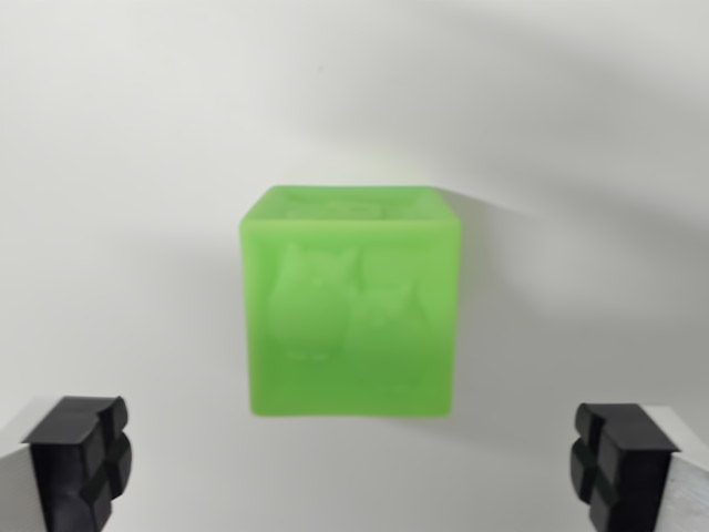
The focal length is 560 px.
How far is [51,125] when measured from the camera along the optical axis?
0.176m

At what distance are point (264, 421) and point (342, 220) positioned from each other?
0.102 metres

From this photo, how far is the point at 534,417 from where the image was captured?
8.13 inches

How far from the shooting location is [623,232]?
0.186 m

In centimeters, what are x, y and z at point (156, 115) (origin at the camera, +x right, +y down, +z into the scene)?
(-6.4, -4.7, 17.5)

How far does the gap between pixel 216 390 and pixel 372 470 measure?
0.066 metres

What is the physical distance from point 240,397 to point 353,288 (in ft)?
0.289

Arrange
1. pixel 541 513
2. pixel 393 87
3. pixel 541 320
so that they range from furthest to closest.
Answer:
pixel 541 513, pixel 541 320, pixel 393 87

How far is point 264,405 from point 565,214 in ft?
0.371

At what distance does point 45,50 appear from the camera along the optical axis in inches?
6.67

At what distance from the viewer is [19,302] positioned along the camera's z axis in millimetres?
192

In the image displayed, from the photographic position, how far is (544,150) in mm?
179

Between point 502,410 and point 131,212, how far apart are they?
14.6cm

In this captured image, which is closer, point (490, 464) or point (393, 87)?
point (393, 87)

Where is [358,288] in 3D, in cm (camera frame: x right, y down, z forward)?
(-0.1, 0.5, 13.9)

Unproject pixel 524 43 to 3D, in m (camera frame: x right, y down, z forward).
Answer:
(0.049, -0.067, 0.170)

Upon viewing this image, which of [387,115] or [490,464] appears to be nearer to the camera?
[387,115]

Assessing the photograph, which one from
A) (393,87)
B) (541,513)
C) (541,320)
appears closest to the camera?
(393,87)

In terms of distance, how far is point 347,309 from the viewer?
5.51 inches

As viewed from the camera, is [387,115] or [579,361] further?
[579,361]

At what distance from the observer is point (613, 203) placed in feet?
0.603

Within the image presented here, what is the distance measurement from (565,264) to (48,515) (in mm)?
160

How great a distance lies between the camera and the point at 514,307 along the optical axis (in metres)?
0.194
